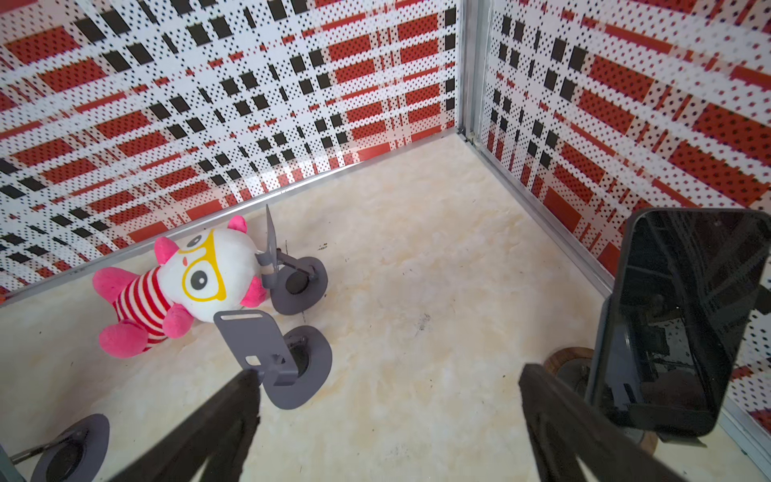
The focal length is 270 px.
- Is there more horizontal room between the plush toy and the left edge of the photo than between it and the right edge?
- No.
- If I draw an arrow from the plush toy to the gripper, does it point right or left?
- Right.
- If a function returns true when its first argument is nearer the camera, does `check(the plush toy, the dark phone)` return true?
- No.
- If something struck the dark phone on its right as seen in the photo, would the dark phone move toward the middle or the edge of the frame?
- The middle.
